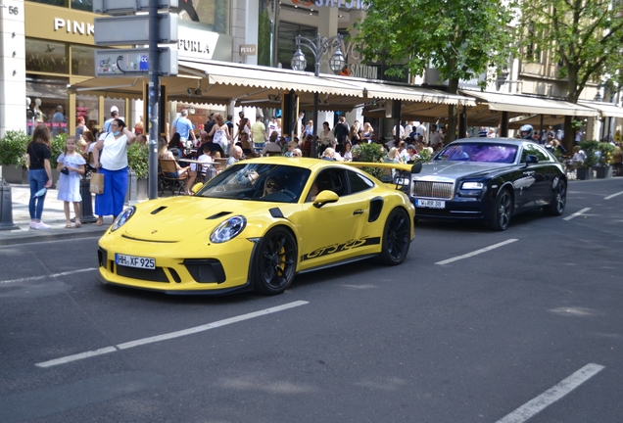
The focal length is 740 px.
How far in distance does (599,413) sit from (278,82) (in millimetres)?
13130

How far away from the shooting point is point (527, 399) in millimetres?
5047

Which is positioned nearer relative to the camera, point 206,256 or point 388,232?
point 206,256

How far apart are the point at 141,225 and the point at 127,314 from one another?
113 cm

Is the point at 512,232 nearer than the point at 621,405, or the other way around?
the point at 621,405

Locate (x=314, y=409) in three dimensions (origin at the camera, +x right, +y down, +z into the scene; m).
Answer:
(0.02, 1.25, 4.67)

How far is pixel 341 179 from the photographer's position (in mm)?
9008

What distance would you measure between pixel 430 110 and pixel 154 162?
17452 millimetres

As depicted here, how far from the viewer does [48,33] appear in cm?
2191

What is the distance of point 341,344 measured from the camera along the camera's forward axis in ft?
20.1

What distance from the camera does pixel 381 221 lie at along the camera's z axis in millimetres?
9344

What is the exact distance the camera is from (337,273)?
9109mm

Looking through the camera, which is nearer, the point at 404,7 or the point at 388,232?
the point at 388,232

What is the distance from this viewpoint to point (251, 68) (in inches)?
731

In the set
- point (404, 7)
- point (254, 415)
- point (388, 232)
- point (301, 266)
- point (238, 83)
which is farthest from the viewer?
point (404, 7)

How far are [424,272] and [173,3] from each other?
599 cm

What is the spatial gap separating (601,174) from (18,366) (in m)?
30.3

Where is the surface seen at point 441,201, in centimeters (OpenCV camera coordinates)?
(230, -18, 1319)

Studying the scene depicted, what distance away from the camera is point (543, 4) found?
33.9 m

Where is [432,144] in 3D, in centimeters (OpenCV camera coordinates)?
(489, -271, 3002)

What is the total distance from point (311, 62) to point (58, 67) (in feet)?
53.4

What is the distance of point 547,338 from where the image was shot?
21.6 feet

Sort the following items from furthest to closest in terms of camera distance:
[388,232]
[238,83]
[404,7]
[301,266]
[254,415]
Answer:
[404,7]
[238,83]
[388,232]
[301,266]
[254,415]
